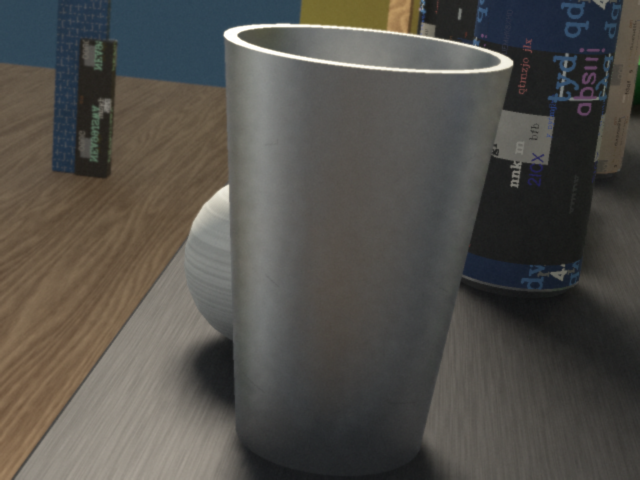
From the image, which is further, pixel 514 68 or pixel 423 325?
pixel 514 68

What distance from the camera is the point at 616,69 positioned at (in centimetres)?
69.0

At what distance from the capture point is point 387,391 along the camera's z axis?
330mm

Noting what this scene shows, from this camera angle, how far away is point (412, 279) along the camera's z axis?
1.048 feet

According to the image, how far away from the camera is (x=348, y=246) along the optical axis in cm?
31.2

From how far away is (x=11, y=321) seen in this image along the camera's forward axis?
8.242ft

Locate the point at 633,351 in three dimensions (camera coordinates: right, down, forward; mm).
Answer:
(108, 39, 449)

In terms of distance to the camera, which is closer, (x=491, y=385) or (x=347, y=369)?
(x=347, y=369)

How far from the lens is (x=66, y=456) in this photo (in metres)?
0.332

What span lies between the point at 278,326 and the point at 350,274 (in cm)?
2.5

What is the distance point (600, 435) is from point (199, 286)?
0.128 m

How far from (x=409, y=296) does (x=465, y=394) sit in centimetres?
8.6

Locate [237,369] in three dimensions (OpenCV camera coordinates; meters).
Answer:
(-0.022, 0.034, 0.346)

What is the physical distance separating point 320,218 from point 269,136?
2.3 centimetres

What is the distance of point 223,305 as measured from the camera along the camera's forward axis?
0.393 meters

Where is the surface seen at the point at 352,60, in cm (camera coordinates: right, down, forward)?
(0.9, -5.0, 36.4)

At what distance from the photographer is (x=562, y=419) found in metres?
0.386

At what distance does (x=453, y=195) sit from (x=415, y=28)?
4.936m

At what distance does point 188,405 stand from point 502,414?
9.3 cm

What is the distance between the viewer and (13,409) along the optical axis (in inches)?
83.85

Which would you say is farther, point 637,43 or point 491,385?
point 637,43

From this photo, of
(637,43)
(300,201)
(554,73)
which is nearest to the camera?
(300,201)

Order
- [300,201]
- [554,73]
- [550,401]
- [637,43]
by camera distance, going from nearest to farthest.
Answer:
[300,201]
[550,401]
[554,73]
[637,43]
